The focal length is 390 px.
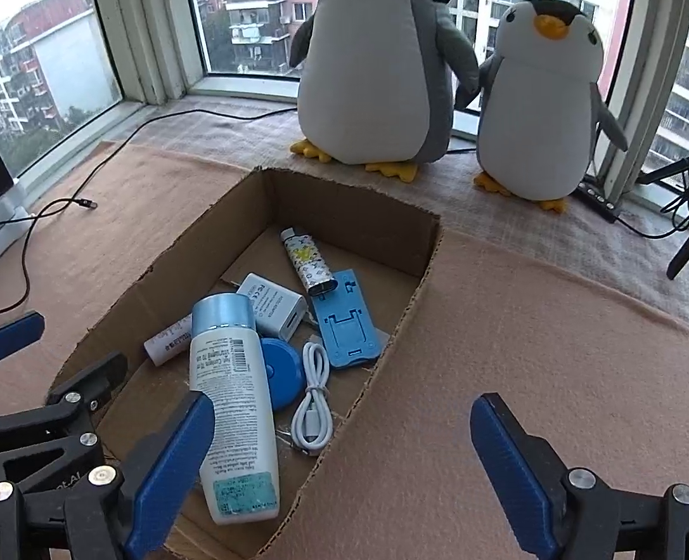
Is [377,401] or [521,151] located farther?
[521,151]

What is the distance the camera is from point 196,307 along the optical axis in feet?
0.817

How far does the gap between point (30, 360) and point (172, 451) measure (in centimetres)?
32.0

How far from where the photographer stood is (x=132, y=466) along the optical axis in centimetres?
7.4

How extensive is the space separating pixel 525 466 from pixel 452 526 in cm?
16.1

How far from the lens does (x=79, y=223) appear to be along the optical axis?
399 millimetres

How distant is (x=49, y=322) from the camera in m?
0.303

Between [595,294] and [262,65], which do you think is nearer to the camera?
[595,294]

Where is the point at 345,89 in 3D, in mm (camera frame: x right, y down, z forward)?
(1, -194, 365)

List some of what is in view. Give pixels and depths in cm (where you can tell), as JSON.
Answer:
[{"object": "blue stand", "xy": [349, 324], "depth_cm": 27.7}, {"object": "coiled white cable", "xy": [311, 403]}, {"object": "patterned stick", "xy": [305, 260], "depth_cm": 30.2}, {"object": "bottle", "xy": [232, 410], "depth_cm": 19.9}, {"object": "white charger", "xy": [273, 305], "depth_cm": 27.2}]

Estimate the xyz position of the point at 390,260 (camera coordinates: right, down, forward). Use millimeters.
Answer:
(37, -15, 317)

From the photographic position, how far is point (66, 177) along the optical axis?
1.559ft

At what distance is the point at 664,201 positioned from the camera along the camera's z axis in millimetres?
367

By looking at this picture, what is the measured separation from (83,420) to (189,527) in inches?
4.30

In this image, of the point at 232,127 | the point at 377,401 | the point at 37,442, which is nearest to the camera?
the point at 37,442

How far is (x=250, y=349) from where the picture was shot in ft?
0.749

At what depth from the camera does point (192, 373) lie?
0.218 m

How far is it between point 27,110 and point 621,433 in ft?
2.716
